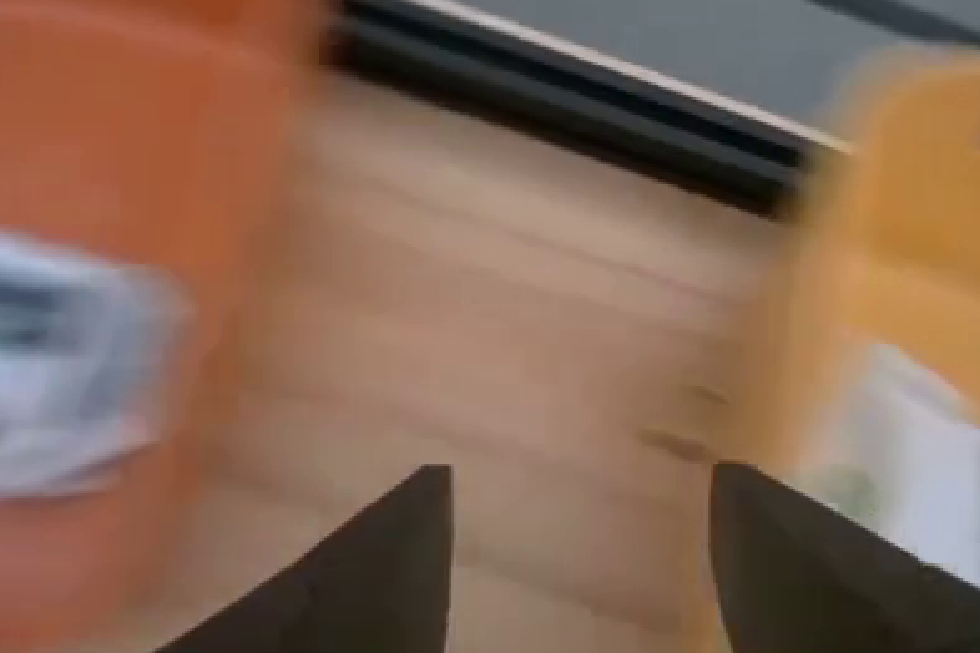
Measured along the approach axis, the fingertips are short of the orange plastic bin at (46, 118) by 0.146 m.
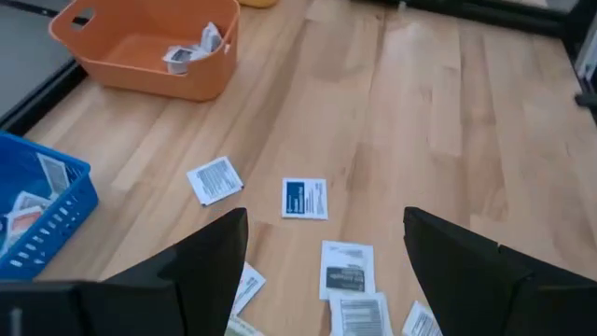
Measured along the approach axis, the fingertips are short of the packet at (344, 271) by 0.145 m.
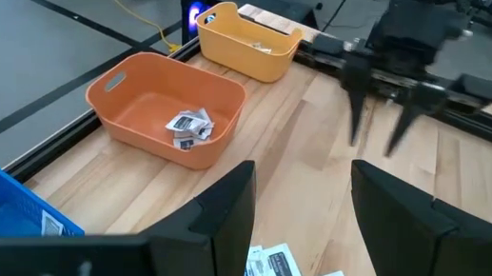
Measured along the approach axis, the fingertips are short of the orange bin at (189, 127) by 0.354 m.
